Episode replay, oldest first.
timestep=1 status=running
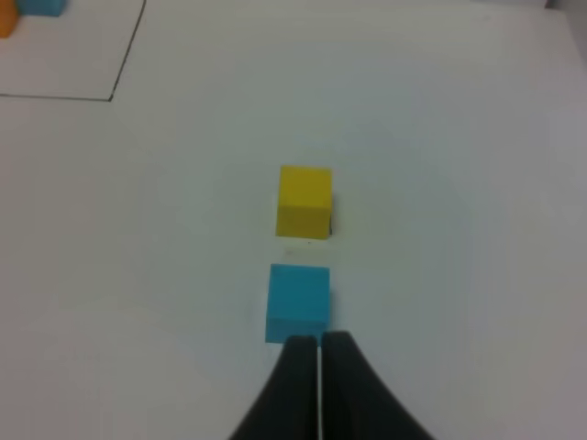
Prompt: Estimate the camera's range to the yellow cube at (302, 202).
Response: Roughly 40.3 cm.

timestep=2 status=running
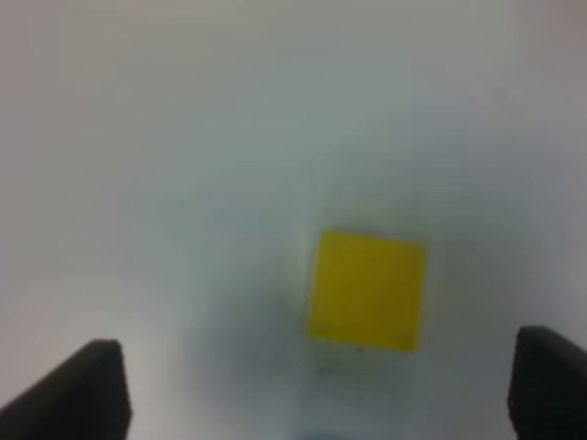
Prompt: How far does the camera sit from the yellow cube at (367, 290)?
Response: 20.1 cm, roughly.

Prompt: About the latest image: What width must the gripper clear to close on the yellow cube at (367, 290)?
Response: Around 3.9 cm, I'd say.

